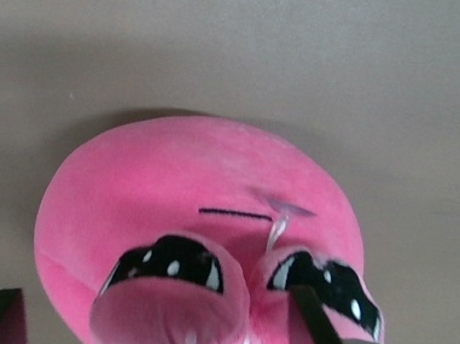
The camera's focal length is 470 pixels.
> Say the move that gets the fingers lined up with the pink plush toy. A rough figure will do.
Right: 1 centimeter, then up: 0 centimeters.
